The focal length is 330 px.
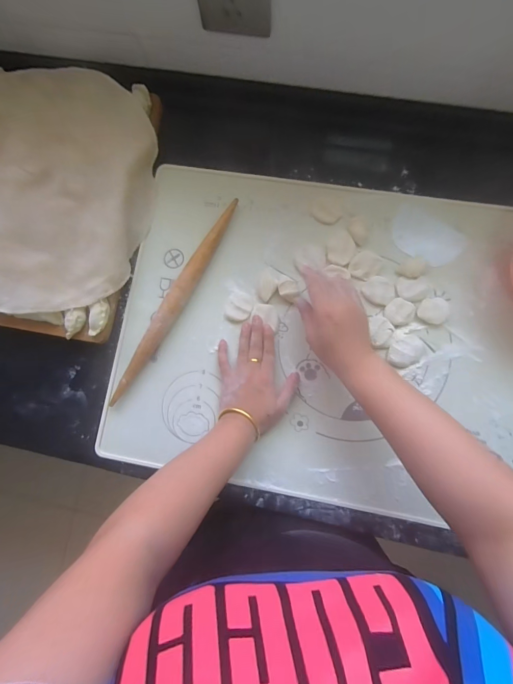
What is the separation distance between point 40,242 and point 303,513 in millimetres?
521

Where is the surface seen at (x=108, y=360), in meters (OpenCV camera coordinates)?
(-0.215, 0.026, 0.481)

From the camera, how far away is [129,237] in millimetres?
479

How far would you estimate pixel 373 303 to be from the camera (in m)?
0.458

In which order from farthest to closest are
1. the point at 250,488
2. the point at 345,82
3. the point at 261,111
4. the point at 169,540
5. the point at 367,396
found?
the point at 261,111 > the point at 345,82 > the point at 250,488 > the point at 367,396 > the point at 169,540

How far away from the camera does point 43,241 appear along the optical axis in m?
0.470

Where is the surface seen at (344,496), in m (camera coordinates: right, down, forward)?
(0.117, 0.204, 0.436)

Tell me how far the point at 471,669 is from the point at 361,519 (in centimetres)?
27.6

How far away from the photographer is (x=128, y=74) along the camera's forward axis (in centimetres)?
49.6

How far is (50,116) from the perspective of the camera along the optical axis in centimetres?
49.7

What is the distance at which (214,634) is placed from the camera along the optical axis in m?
0.184

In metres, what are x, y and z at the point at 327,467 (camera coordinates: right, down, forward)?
(0.095, 0.167, 0.442)

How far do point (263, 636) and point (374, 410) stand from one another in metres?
0.222

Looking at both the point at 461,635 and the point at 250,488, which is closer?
the point at 461,635

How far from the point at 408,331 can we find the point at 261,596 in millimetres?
362

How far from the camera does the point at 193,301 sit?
1.535 feet

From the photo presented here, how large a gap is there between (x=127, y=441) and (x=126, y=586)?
256 millimetres

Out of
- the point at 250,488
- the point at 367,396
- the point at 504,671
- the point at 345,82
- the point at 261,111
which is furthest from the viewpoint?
the point at 261,111

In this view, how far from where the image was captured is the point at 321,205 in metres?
0.477

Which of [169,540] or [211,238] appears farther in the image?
[211,238]

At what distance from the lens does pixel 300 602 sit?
0.205m

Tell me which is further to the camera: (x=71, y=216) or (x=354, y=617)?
(x=71, y=216)

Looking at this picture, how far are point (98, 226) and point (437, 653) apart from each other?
545 millimetres
